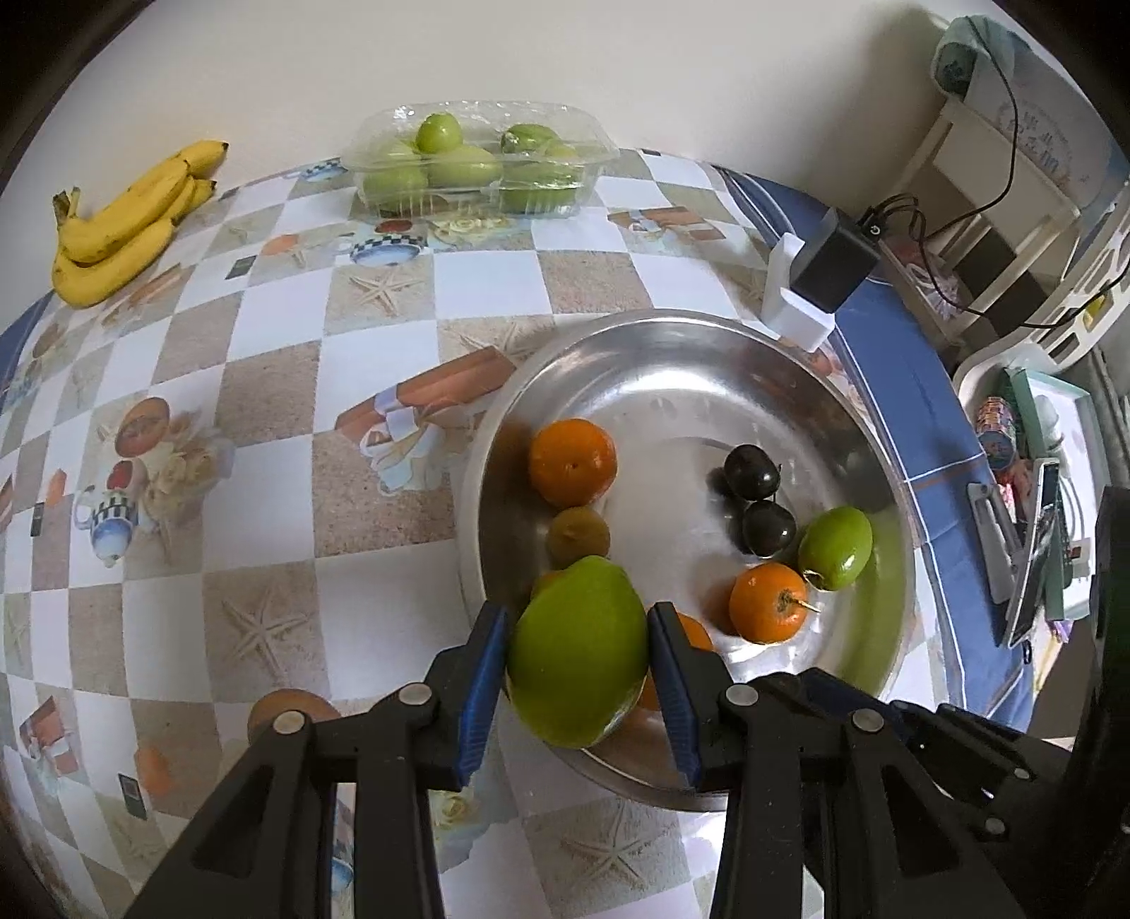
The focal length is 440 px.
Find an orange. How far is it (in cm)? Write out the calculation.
Location: (571, 454)
Opposite edges: (563, 419), (580, 505)
Apparent size = sqrt((580 - 563)**2 + (505 - 419)**2) = 88 px
True size ~ 3.7 cm
Depth = focal length * true size / apparent size = 440 * 3.7 / 88 = 18.5 cm
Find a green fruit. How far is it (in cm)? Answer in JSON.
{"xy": [578, 649], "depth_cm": 10.1}
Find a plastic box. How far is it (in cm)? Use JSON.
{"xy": [543, 180], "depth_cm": 23.4}
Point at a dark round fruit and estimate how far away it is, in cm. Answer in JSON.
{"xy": [751, 473], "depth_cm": 19.5}
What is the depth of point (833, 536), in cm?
18.3
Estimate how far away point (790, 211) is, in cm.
37.0
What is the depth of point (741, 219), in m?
0.328
